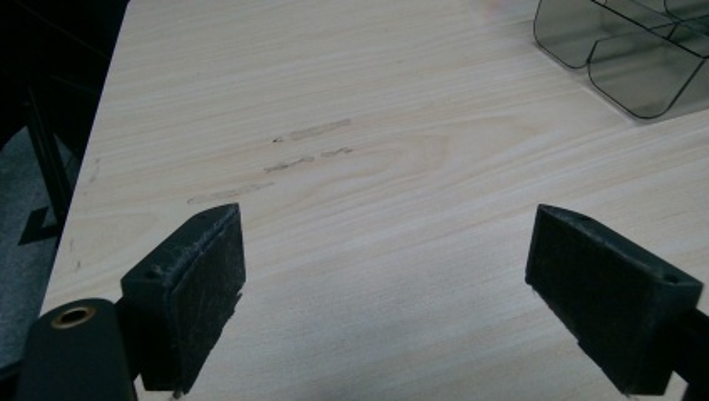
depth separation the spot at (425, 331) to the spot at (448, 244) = 0.025 metres
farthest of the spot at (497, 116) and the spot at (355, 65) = the spot at (355, 65)
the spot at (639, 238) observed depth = 0.168 metres
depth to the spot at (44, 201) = 1.193 metres
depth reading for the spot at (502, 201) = 0.188 metres
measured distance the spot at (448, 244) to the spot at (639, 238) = 0.088 metres
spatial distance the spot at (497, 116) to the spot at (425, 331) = 0.148 metres
